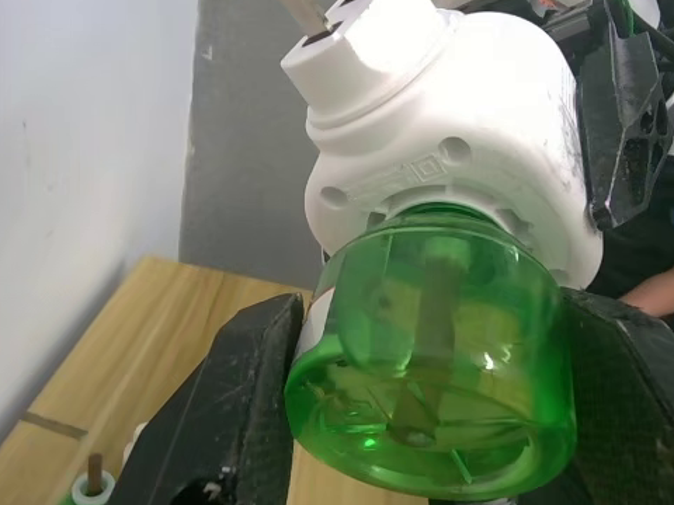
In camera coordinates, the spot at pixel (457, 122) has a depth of 3.6 in.
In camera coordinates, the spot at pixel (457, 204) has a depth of 3.8 in.
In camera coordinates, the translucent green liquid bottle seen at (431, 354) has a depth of 2.8 in.
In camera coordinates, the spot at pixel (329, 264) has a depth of 3.7 in.
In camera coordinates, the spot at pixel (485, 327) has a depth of 3.0 in.
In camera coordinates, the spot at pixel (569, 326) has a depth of 3.3 in.
